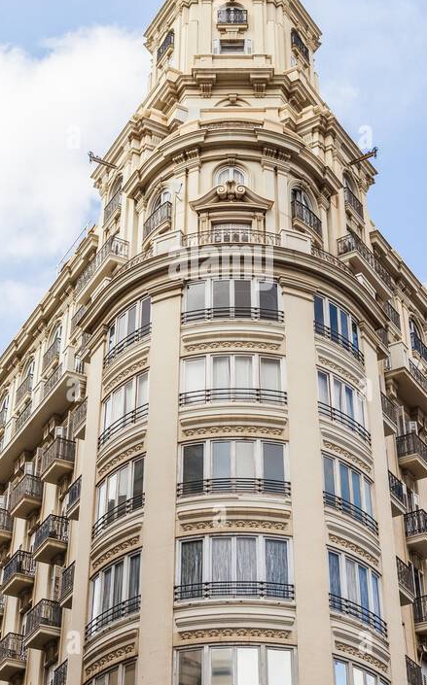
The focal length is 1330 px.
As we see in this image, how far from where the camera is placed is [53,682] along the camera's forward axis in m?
41.0

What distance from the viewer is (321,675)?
34.0 m

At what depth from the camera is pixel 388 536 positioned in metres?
39.6

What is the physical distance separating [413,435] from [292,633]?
13.4 metres

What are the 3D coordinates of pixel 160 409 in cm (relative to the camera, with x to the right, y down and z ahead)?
(-157, 196, 3901)

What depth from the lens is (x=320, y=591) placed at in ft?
116

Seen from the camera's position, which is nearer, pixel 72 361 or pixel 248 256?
pixel 248 256

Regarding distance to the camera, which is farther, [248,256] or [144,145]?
[144,145]

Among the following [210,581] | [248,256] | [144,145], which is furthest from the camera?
[144,145]

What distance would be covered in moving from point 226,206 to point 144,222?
3.76 m

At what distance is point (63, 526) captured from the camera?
4510 cm

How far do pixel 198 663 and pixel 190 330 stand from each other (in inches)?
423

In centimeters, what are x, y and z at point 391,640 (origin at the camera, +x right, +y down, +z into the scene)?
(494, 829, 3716)

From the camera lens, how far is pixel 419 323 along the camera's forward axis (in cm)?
5345

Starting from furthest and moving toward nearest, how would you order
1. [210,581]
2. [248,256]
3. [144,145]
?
[144,145] > [248,256] > [210,581]

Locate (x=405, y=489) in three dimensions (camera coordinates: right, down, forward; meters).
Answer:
(6.48, 4.96, 45.10)

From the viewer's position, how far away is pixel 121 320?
142 ft

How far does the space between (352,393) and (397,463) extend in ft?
17.4

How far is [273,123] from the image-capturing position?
1885 inches

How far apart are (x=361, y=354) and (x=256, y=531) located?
9.19 m

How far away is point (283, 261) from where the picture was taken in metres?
42.0

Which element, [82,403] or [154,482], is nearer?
[154,482]

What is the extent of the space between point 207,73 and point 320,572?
2178 cm
